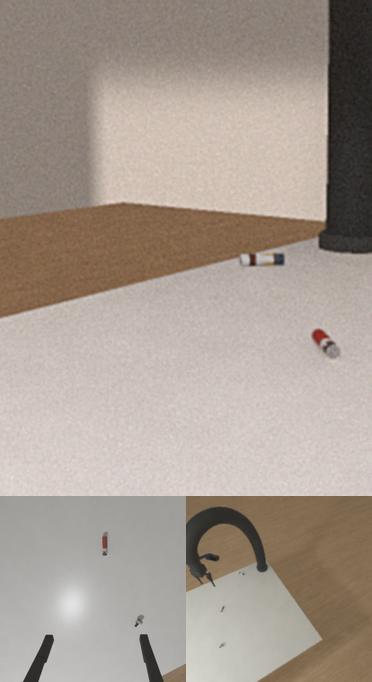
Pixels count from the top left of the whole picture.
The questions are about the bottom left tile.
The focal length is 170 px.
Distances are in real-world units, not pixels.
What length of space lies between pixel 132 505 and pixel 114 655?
0.47m

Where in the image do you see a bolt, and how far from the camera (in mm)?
(138, 622), 490 mm

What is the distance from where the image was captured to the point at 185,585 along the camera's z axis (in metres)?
0.44

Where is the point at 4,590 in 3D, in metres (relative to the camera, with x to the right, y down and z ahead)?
(-0.238, 0.003, 0.477)

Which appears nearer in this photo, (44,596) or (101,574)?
(101,574)

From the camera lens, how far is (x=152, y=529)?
0.37 metres

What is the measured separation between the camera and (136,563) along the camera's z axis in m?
0.41

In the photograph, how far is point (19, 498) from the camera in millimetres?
359

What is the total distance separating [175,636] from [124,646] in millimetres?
169

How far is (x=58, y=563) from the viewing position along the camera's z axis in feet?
1.41

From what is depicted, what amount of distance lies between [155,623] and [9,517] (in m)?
0.47

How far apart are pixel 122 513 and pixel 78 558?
0.14m

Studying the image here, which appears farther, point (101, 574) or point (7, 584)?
point (7, 584)

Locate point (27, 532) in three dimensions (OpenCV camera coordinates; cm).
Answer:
(-14.7, -12.6, 39.4)

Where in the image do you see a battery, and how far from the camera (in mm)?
(104, 546), 387 mm

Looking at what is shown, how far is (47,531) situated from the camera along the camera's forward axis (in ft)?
1.28

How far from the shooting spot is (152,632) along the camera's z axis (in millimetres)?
530

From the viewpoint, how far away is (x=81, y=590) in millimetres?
463
